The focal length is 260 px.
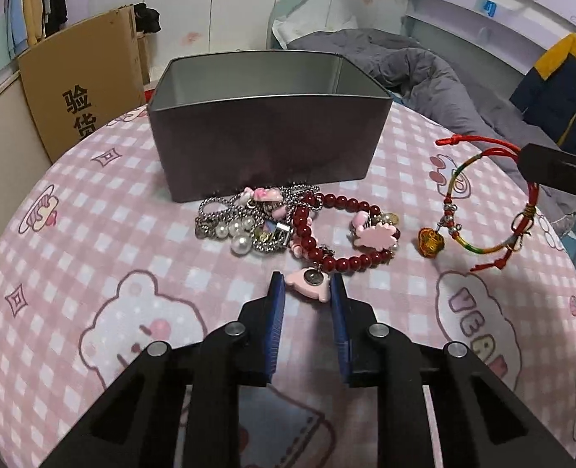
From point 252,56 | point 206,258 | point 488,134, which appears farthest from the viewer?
point 488,134

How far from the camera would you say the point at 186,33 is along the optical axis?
1.092 meters

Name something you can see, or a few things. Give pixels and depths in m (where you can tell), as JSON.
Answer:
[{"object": "grey metal tin", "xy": [264, 126], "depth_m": 0.130}, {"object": "pink charm", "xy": [308, 285], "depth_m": 0.125}, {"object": "dark red bead bracelet", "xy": [339, 230]}, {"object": "red cord bracelet", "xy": [489, 210]}]

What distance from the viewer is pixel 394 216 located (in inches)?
6.27

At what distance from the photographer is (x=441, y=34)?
1.251 metres

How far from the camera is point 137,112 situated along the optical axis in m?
0.225

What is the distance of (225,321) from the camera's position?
0.393 feet

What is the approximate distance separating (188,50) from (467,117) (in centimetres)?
150.2

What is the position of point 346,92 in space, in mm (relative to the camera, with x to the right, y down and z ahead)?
(47, -118, 189)

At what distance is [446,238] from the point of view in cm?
16.0

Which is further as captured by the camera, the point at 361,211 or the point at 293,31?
the point at 293,31

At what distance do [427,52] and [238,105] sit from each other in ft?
3.641

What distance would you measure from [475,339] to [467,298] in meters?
0.028

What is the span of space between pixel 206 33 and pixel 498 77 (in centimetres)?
186.6

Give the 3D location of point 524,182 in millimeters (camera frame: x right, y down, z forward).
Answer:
(613, -123, 454)

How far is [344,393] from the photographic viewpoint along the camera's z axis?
10.2 centimetres

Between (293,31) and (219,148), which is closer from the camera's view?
(219,148)

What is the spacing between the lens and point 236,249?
13.9 cm
